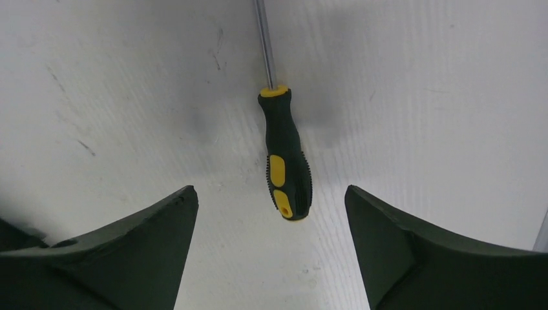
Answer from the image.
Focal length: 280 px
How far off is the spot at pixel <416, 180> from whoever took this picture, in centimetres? 19.2 cm
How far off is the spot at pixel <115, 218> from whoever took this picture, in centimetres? 20.7 cm
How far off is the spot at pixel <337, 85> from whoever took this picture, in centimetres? 15.7 cm
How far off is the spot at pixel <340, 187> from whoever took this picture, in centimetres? 19.4 cm
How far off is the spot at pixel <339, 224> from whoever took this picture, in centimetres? 21.3 cm
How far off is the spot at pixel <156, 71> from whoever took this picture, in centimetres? 15.2 cm
